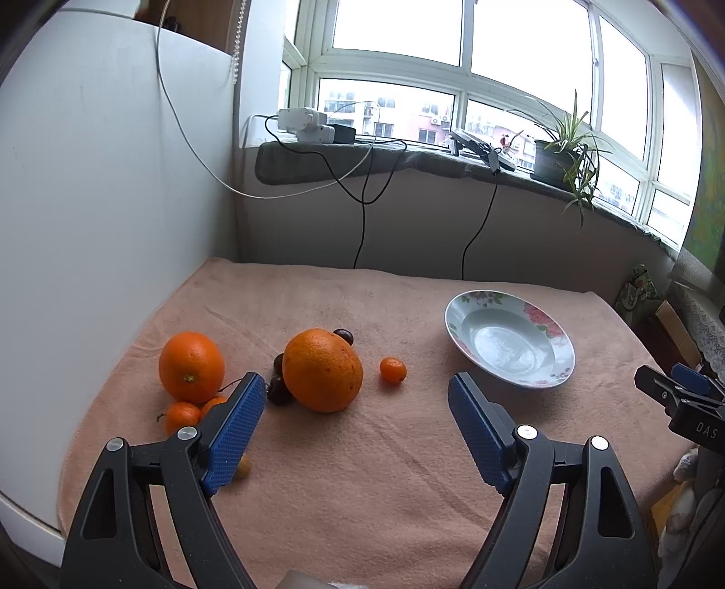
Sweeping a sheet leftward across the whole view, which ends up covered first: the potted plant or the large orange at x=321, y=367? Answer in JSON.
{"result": "the potted plant"}
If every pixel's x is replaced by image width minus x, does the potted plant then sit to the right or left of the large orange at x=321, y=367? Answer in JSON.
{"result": "left"}
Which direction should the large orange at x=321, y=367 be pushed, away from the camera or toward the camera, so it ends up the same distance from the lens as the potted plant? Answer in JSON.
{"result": "away from the camera"}
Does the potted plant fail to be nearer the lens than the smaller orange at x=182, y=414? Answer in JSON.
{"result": "yes"}
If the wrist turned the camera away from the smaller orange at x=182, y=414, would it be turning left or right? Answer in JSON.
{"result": "right"}
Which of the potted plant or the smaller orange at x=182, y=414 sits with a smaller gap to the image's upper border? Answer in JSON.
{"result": "the potted plant"}
